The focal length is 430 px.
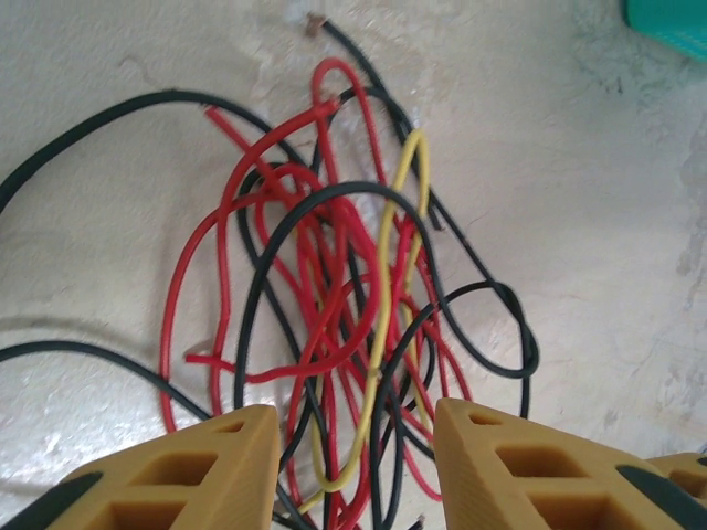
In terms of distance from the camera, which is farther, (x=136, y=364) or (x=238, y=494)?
(x=136, y=364)

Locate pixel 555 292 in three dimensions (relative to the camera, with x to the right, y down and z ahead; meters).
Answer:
(0.130, 0.019, 0.270)

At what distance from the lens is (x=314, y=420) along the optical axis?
170 mm

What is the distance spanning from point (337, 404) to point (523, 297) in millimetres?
132

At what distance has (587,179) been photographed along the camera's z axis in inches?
10.70

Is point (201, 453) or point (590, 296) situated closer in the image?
point (201, 453)

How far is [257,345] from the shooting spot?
157mm

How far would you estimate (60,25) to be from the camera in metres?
0.111

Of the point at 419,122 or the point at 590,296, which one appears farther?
the point at 590,296

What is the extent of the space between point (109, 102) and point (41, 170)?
2.6 cm

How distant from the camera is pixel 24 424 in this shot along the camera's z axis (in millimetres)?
119

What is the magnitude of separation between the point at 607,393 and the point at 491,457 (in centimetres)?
33.5

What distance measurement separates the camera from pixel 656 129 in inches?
12.58

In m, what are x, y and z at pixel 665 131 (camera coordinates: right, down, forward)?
(0.243, -0.100, 0.327)

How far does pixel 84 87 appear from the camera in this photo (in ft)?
0.379

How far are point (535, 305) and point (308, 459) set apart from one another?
16.2cm

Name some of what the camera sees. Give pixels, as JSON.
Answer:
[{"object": "cables", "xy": [333, 277]}]

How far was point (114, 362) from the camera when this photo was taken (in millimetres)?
129
